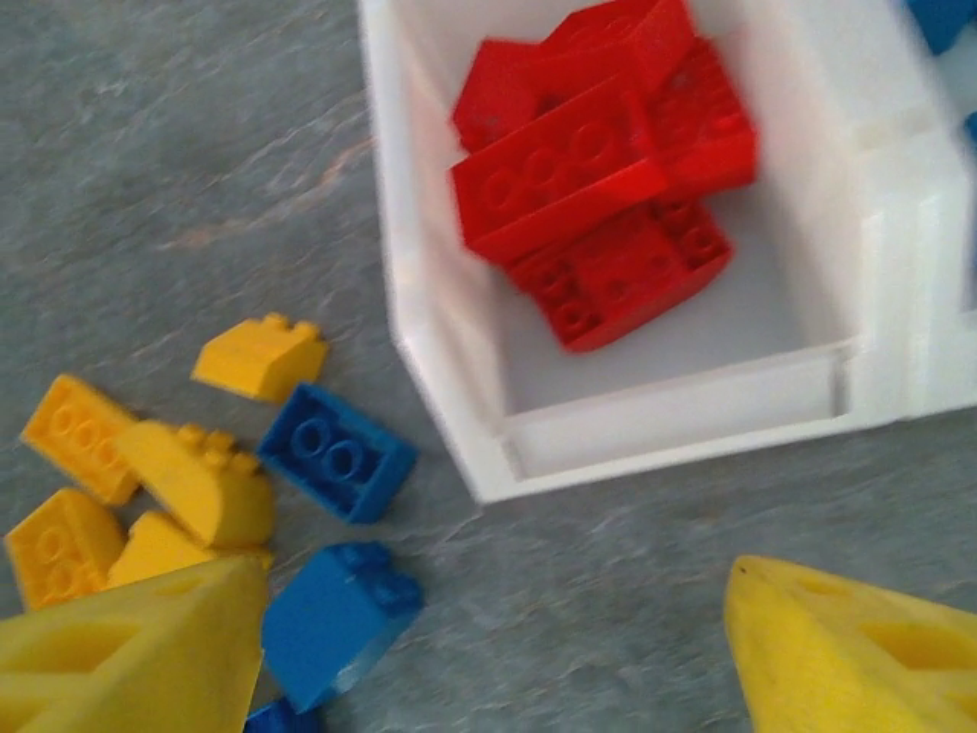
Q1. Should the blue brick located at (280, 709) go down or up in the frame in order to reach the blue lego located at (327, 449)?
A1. up

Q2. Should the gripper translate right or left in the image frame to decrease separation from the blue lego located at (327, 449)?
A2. left

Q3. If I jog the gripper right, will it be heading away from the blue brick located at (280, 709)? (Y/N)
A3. Y

